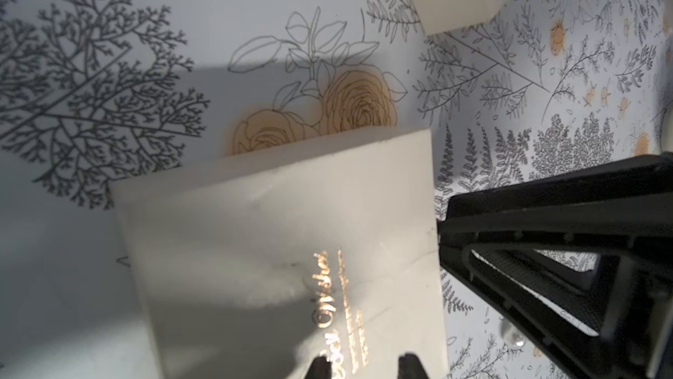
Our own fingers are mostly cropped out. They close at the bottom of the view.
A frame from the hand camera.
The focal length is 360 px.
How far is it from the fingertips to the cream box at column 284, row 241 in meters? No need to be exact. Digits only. 0.04
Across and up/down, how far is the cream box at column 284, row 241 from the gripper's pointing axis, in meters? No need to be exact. 0.02 left, 0.03 up
